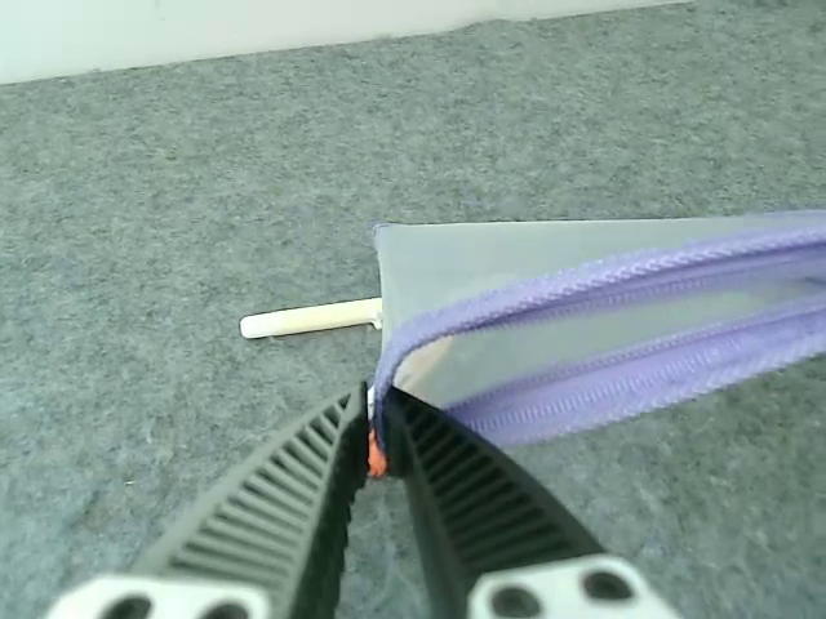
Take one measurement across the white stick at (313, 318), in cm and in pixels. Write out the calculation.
Physical size ~ 6.8 cm
Endpoints: (239, 324), (380, 313)
Apparent size = sqrt((380 - 239)**2 + (324 - 313)**2) = 141 px
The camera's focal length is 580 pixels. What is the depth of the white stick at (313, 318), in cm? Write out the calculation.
Depth = focal length * physical size / apparent size = 580 * 6.8 / 141 = 28.0 cm
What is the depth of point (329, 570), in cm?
9.3
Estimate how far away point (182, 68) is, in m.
0.413
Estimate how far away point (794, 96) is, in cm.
47.2
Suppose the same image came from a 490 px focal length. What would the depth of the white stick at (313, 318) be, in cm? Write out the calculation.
Depth = focal length * physical size / apparent size = 490 * 6.8 / 141 = 23.6 cm
